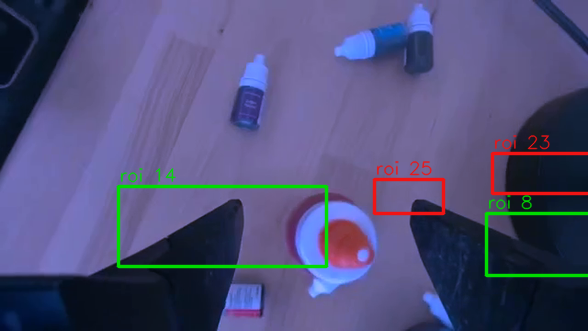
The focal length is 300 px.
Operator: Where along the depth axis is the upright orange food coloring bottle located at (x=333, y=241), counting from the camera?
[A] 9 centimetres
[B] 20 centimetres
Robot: A
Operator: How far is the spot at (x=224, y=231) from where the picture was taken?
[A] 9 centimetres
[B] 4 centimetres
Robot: A
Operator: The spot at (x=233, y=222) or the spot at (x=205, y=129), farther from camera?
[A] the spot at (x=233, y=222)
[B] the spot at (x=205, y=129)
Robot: B
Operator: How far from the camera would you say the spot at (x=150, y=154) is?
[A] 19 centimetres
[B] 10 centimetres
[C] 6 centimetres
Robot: A
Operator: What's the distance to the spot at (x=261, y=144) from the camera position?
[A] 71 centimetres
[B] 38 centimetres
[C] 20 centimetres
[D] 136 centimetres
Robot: C
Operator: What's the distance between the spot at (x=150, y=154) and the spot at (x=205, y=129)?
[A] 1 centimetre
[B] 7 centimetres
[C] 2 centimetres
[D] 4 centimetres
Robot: D
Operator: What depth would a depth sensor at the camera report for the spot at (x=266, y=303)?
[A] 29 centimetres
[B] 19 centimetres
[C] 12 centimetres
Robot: B
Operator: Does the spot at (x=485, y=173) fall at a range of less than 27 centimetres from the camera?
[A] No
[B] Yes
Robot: B
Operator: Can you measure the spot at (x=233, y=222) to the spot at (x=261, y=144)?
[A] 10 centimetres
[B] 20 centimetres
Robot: A
